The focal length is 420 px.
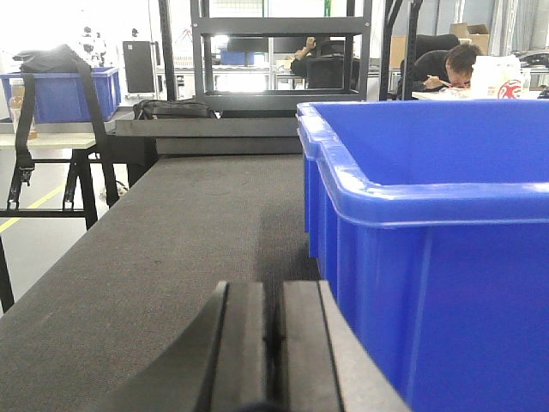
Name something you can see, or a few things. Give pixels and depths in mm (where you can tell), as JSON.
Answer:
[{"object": "dark metal shelving rack", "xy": [274, 26]}, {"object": "belt", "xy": [171, 240], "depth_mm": 556}, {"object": "blue bin", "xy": [437, 257], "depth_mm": 214}, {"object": "black bag", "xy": [171, 109], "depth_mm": 1327}]

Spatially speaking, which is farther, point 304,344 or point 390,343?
point 390,343

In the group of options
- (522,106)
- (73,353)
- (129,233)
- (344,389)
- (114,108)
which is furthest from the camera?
(114,108)

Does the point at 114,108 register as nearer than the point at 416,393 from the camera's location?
No

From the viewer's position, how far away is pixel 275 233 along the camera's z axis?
0.567m

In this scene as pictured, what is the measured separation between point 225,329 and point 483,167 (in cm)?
51.8

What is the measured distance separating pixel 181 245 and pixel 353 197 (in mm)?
378

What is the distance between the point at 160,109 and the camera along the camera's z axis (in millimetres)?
1305

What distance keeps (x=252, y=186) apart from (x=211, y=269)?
308 millimetres

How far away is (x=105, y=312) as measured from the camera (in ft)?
1.328

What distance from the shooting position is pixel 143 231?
593 mm

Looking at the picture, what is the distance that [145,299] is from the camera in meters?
0.422

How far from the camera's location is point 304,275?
1.505 feet

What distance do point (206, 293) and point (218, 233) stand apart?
0.152 metres

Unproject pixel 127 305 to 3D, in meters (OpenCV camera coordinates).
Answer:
(-0.134, 0.115, 0.415)

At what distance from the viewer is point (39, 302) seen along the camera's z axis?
42.8 centimetres

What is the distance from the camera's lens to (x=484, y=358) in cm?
24.2

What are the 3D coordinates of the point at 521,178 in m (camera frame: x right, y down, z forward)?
(0.315, -0.011, 0.525)
